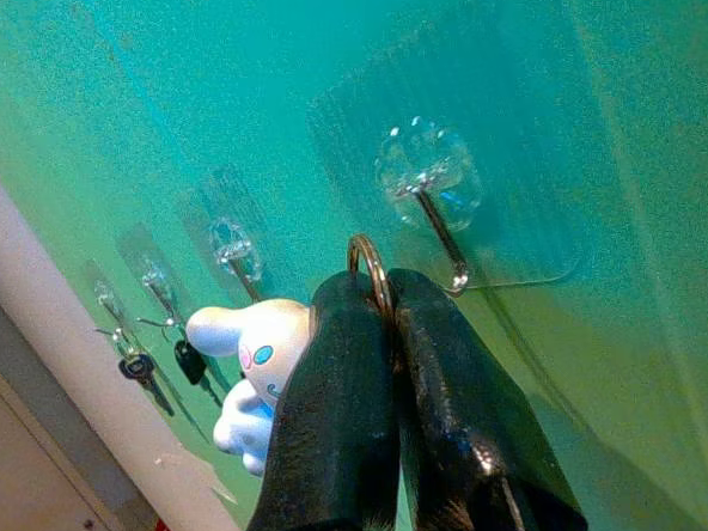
Camera-to-spot at 458,371 range? No need to be exact.
7 centimeters
Could you estimate how far the spot at 670,313 is from the camera? No need to be exact.
9 centimeters
is the spot at 368,74 nearer to camera compared to the spot at 694,223
Write 1 for yes and 0 for no.
0
